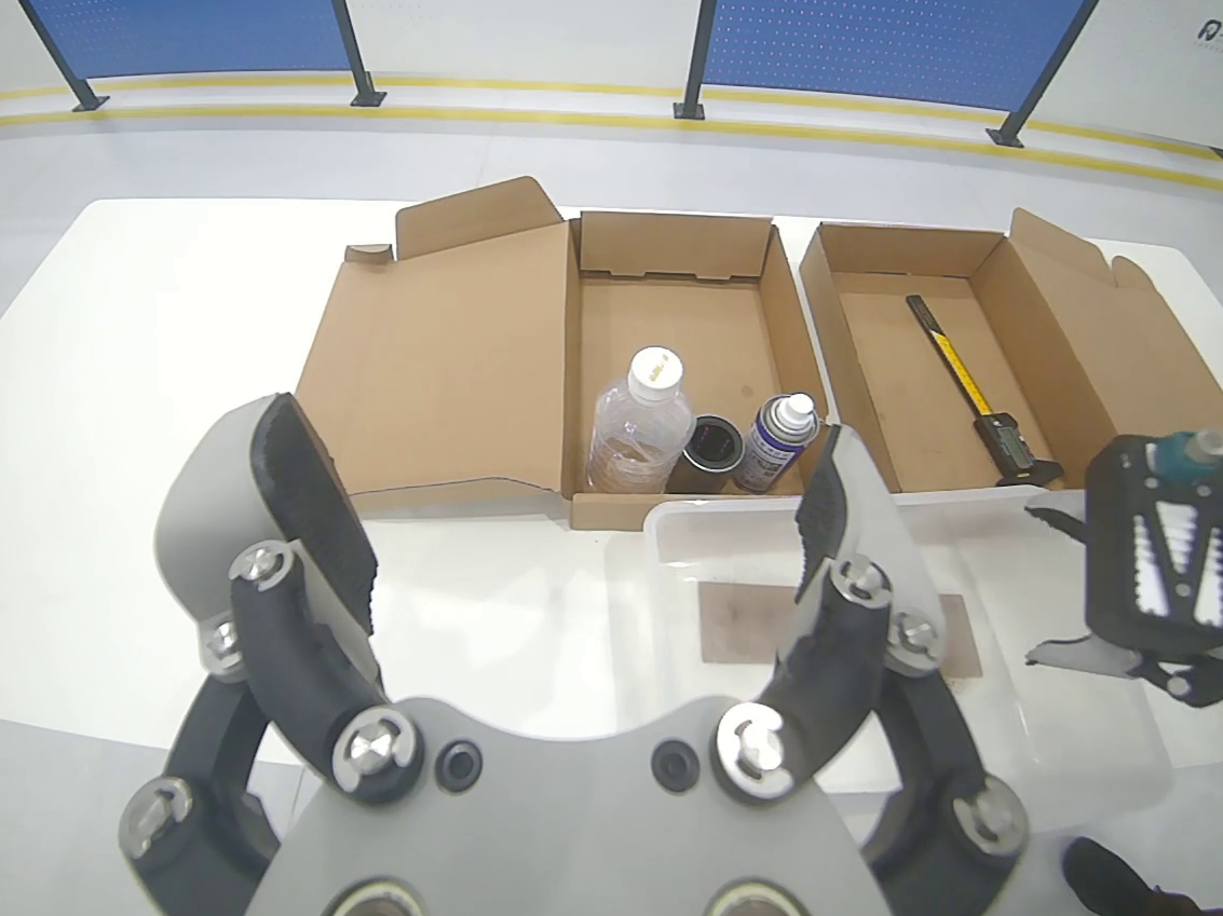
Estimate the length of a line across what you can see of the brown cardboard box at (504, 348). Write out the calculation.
Actual size ≈ 49.3 cm
Edges: (318, 333), (818, 375)
Size in pixels = √((818 − 318)² + (375 − 333)²) = 502 px
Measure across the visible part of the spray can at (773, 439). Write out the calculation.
Actual size ≈ 3.9 cm
Edges: (753, 424), (796, 458)
Size in pixels = √((796 − 753)² + (458 − 424)²) = 55 px
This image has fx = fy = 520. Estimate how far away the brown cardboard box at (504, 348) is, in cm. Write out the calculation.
Depth = focal length × actual size / size in pixels = 520 × 49.3 / 502 = 51.1 cm
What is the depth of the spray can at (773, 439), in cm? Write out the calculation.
Depth = focal length × actual size / size in pixels = 520 × 3.9 / 55 = 36.9 cm
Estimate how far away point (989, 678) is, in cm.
36.8
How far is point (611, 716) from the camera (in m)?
0.36
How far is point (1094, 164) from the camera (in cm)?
205.8
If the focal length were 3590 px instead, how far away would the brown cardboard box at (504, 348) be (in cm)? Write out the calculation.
Depth = focal length × actual size / size in pixels = 3590 × 49.3 / 502 = 352.6 cm
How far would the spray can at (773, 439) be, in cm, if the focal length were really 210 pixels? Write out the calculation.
Depth = focal length × actual size / size in pixels = 210 × 3.9 / 55 = 14.9 cm
